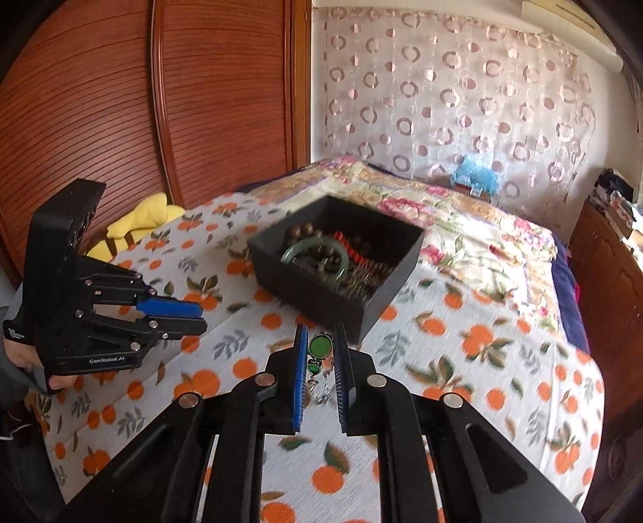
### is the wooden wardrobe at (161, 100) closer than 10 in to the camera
no

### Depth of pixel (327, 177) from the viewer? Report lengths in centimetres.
118.8 cm

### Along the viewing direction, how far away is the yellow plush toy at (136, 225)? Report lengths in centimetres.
52.6 cm

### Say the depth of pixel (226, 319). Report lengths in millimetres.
224 mm

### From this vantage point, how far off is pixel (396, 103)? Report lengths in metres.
1.545 m

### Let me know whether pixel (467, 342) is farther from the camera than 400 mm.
no

